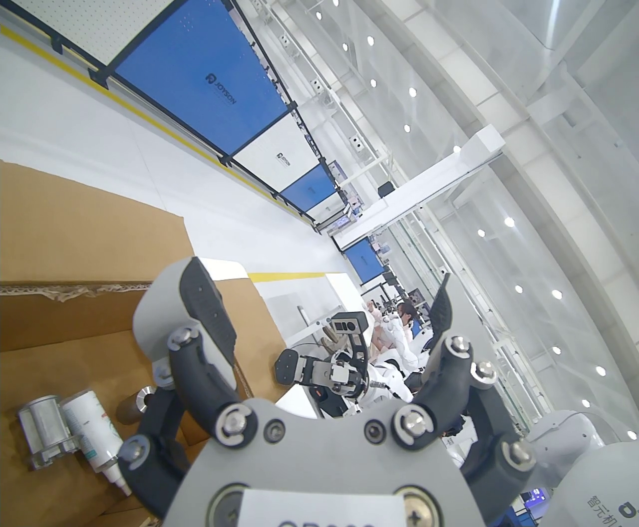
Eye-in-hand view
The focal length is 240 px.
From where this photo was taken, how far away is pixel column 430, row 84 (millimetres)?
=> The depth is 5145 mm.
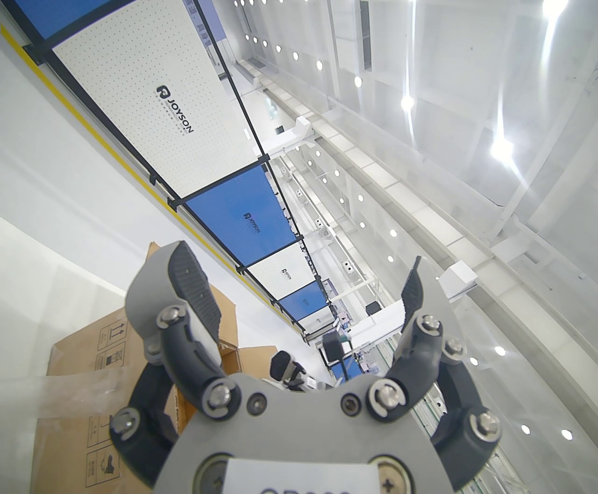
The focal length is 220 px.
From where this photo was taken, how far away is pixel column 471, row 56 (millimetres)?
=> The depth is 3656 mm.
